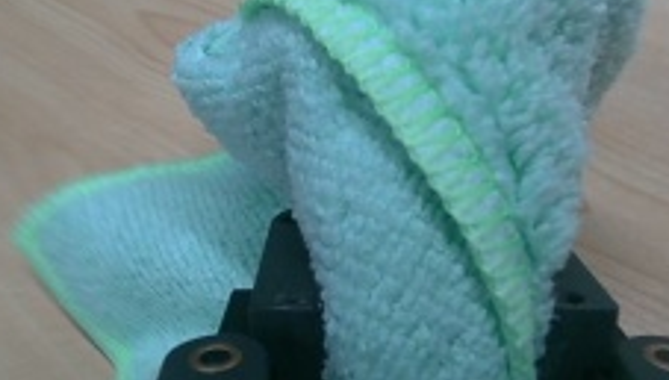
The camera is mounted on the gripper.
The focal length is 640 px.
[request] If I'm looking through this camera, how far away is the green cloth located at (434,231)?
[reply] 7.6 cm
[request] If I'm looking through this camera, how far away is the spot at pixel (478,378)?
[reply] 7.4 cm
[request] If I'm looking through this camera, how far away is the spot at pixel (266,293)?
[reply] 8.0 cm
